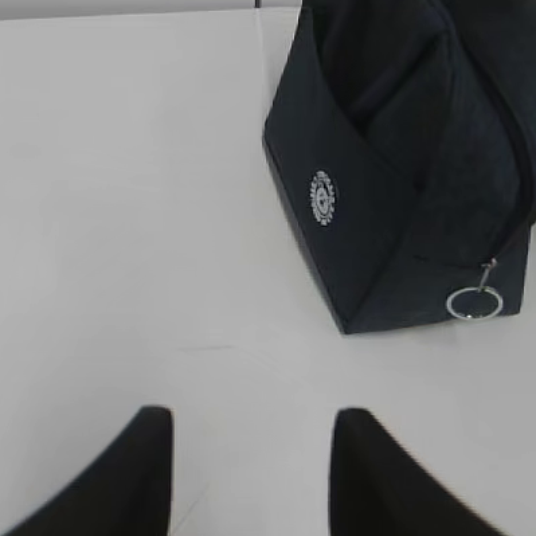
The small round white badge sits 10.7 inches from the gripper's fingertips.
